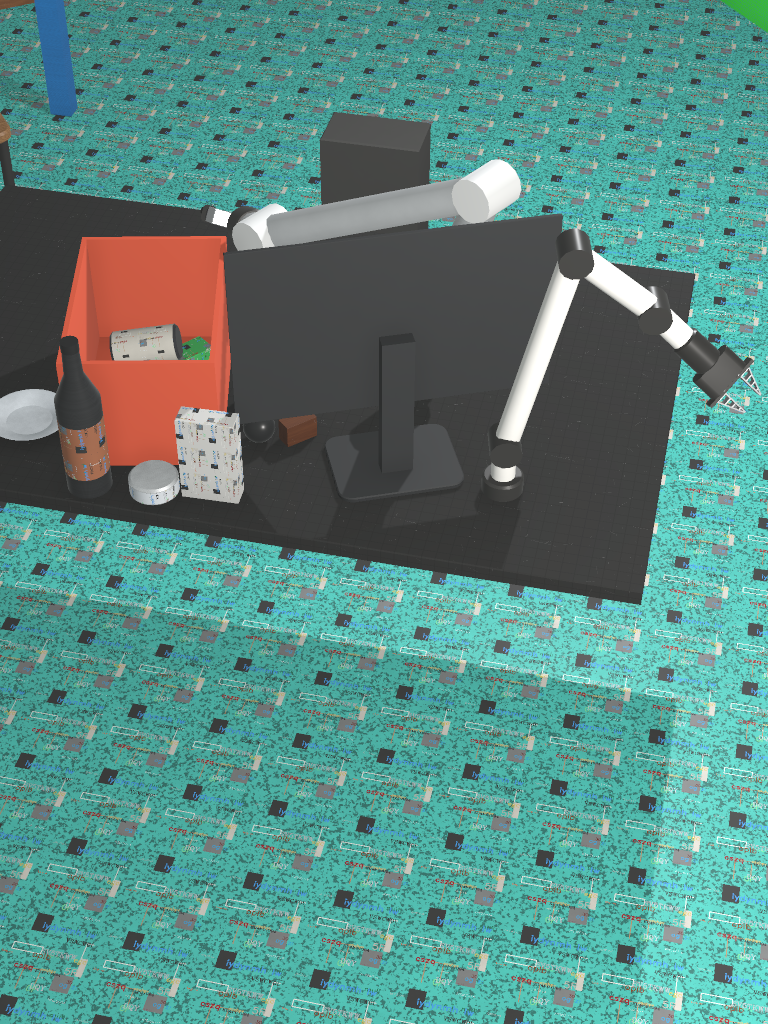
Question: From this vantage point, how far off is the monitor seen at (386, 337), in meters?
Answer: approx. 2.73 m

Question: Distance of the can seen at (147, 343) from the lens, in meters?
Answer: approx. 3.04 m

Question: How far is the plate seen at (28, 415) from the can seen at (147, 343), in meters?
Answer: approx. 0.25 m

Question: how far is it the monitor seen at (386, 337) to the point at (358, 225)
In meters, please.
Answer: approx. 0.29 m

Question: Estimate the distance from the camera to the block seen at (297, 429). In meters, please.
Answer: approx. 2.95 m

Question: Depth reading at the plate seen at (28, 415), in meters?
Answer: approx. 3.02 m

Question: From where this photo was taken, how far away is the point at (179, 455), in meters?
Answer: approx. 2.80 m

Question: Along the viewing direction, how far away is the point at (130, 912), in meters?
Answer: approx. 3.14 m

